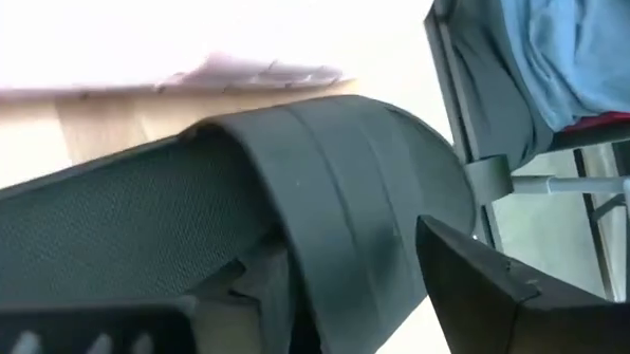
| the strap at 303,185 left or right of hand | left |
